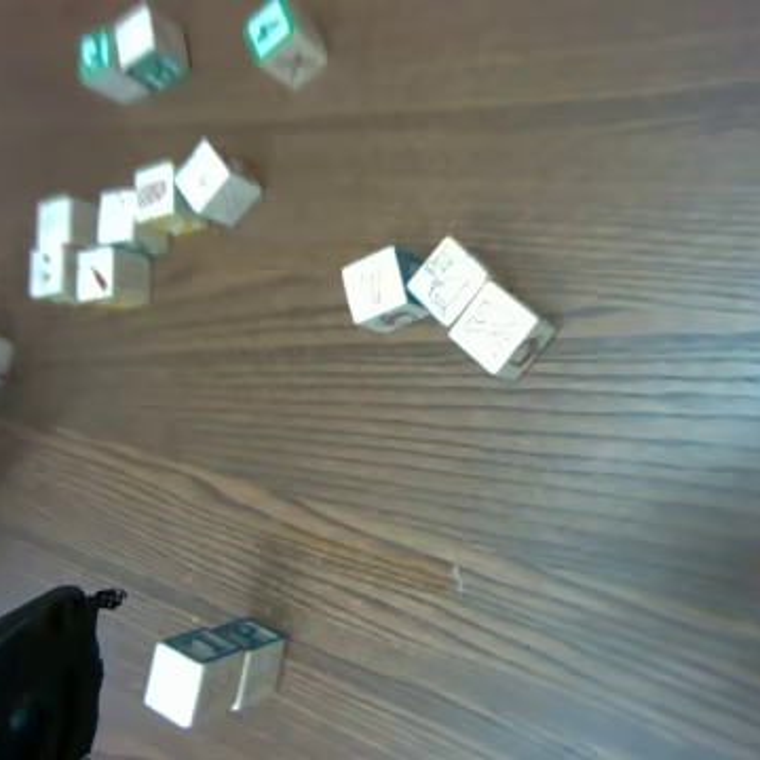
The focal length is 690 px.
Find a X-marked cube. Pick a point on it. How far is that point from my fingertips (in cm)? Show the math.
Where the fingertips would meet: pixel (454, 629), depth: about 9.5 cm
X-marked cube: pixel (220, 191), depth: about 37.7 cm
Forward = object depth - fingertip depth = 37.7 - 9.5 = 28.2 cm
Right of the fingertips: about -13.0 cm
Down from the fingertips: about -13.8 cm
Total distance = sqrt(forward^2 + right^2 + down^2) = sqrt(28.2^2 + (-13.0)^2 + (-13.8)^2) = 34.0 cm
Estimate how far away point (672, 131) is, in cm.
30.0
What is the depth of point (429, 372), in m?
0.340
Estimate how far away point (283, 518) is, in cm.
37.0
